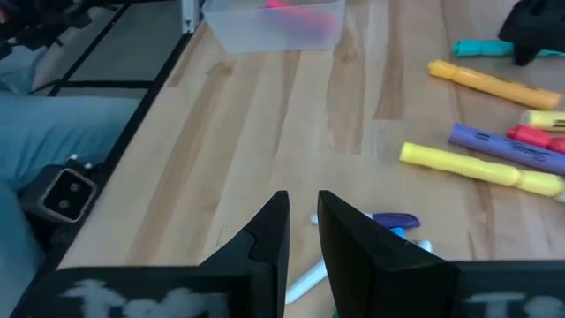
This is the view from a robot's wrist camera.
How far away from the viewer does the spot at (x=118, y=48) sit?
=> Approximately 79 inches
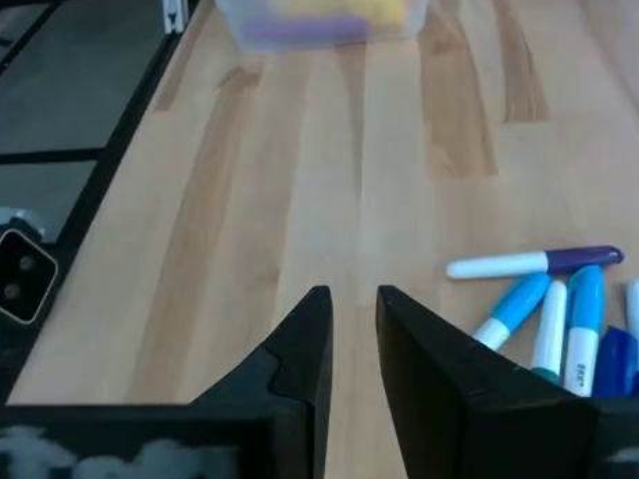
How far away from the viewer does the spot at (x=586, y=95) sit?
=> Approximately 13 inches
